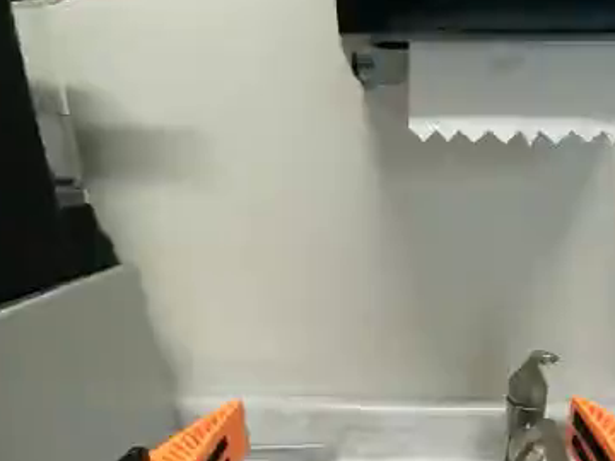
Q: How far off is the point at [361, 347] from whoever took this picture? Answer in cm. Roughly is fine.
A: 57 cm
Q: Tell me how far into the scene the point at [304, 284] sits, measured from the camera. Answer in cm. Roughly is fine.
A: 57 cm
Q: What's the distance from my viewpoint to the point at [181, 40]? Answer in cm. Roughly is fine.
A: 56 cm
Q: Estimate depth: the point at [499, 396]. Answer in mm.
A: 528 mm
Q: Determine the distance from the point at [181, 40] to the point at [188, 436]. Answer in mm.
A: 503 mm
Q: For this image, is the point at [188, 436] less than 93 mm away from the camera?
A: no
